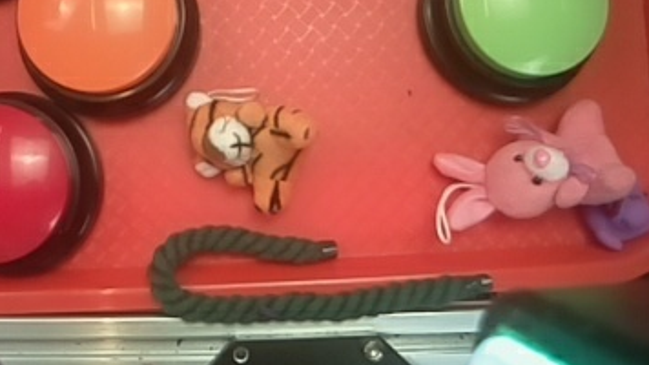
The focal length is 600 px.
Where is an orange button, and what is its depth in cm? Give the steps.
Pixel: (97, 13)
Opposite edges: (17, 20), (197, 20)
Size in pixels = 197 − 17 = 180 px
True size ≈ 7.9 cm
Depth = focal length × true size / size in pixels = 600 × 7.9 / 180 = 26.3 cm
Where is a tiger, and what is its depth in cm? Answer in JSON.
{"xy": [250, 143], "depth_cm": 26.5}
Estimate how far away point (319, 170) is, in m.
0.291
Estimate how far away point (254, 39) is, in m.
0.292
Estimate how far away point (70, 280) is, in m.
0.285
